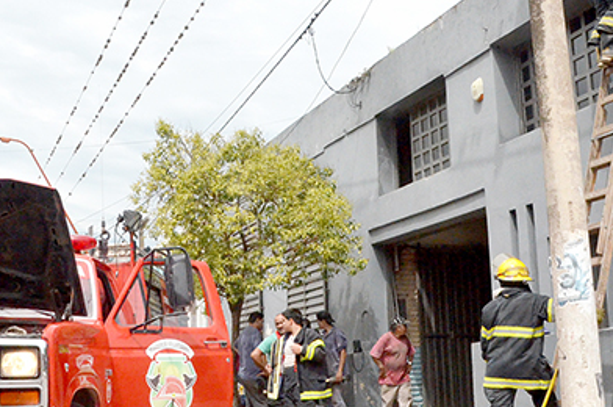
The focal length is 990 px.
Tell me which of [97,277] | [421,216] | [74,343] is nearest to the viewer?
[74,343]

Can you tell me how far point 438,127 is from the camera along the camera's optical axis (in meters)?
13.7

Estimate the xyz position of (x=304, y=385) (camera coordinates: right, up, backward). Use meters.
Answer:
(-0.03, -1.91, -10.45)

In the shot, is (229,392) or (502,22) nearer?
(229,392)

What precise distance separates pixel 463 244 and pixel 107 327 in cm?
920

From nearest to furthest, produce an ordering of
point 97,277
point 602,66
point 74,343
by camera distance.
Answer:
point 74,343
point 97,277
point 602,66

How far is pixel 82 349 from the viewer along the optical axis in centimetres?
618

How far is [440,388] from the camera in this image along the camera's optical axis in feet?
49.8

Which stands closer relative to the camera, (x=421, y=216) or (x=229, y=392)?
(x=229, y=392)

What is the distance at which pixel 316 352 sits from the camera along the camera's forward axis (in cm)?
1038

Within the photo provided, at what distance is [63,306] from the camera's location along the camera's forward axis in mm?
6906

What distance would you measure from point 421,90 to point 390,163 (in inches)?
66.9

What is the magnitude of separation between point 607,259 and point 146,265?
3929 millimetres

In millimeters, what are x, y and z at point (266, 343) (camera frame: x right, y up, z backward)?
(-490, -1711, -12129)

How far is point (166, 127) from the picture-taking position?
1530cm

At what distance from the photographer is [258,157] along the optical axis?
588 inches

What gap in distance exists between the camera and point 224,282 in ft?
46.7

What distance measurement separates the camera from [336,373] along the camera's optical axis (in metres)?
13.7

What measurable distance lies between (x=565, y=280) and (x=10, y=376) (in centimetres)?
416

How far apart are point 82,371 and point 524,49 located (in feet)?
24.2

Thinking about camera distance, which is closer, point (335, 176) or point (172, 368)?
point (172, 368)

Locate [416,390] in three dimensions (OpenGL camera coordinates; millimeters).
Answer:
(1632, -2778, -14893)

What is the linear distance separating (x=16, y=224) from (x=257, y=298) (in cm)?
1474
